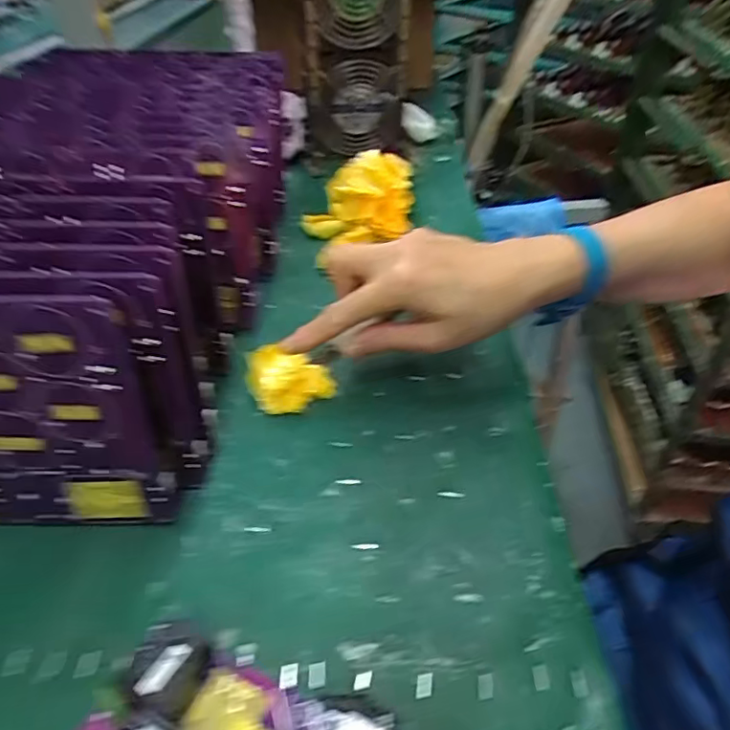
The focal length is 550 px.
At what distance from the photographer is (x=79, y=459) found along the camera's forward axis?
0.273 m

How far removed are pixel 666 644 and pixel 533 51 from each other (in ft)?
1.817

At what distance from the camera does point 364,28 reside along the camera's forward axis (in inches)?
23.80

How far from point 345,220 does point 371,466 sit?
0.276 m

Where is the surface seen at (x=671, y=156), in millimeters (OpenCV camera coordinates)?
(642, -438, 1122)

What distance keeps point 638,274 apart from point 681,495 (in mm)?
759

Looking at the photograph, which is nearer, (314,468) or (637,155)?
(314,468)

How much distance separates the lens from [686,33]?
0.991m

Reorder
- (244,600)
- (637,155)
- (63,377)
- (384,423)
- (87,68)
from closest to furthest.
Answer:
(63,377) → (244,600) → (384,423) → (87,68) → (637,155)

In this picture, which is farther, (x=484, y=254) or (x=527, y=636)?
(x=484, y=254)

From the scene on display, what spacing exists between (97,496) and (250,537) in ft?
0.264

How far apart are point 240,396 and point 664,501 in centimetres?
88.1

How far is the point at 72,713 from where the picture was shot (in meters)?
0.241

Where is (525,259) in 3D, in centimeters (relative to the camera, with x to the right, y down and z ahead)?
(9.9, -6.5, 33.6)

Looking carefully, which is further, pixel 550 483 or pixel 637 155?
pixel 637 155

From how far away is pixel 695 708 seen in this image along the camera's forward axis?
30.2 cm

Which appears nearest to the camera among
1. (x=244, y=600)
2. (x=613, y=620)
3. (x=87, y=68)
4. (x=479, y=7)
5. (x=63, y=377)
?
(x=63, y=377)

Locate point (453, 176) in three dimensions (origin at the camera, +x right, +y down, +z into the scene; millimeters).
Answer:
(108, -231, 662)

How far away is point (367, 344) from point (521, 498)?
12.6 cm

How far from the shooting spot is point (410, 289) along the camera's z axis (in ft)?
1.046

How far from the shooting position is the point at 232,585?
28.0 cm

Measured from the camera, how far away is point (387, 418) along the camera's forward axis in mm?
358

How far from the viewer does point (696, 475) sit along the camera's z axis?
0.943 m
